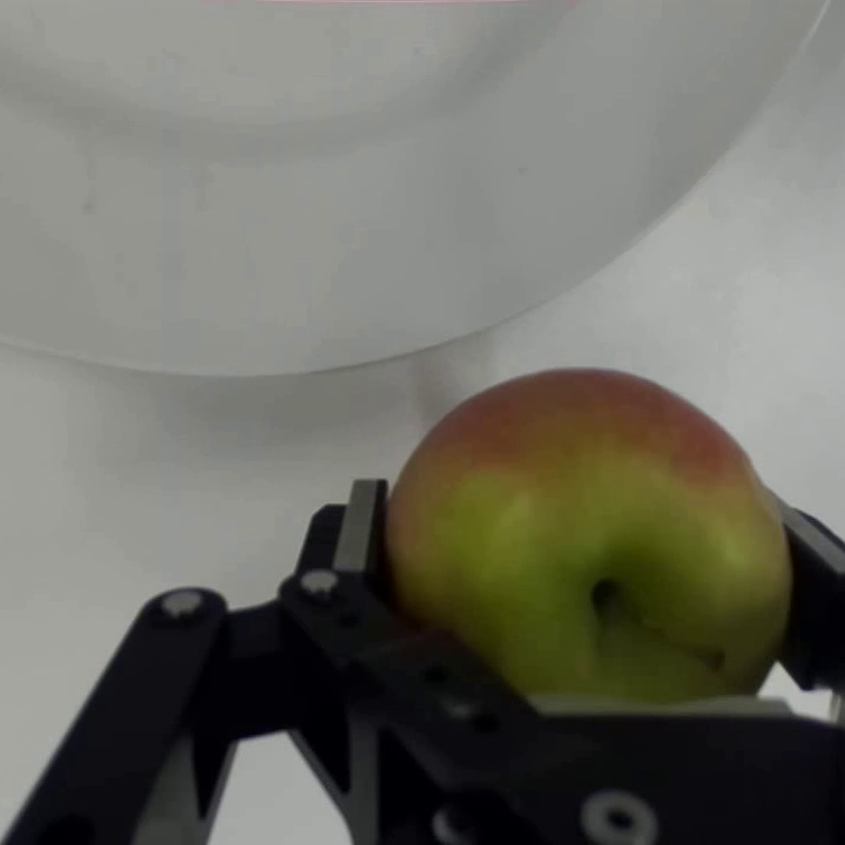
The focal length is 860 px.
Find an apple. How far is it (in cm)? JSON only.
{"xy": [586, 538], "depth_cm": 12.5}
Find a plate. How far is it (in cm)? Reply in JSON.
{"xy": [178, 186], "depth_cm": 17.6}
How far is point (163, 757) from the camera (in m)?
0.09
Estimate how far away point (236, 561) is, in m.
0.20
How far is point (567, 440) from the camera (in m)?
0.13
